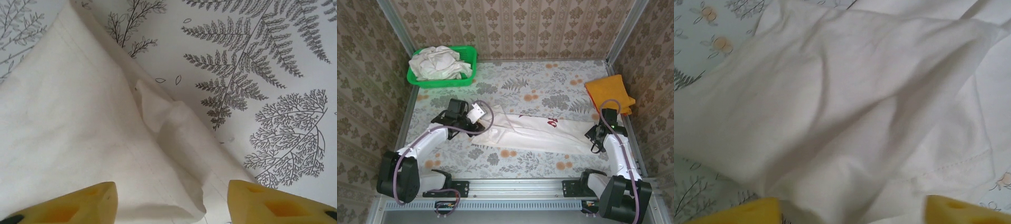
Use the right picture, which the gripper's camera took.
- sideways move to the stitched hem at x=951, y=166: right: 7.5cm
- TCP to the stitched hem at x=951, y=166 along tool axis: 6.2cm
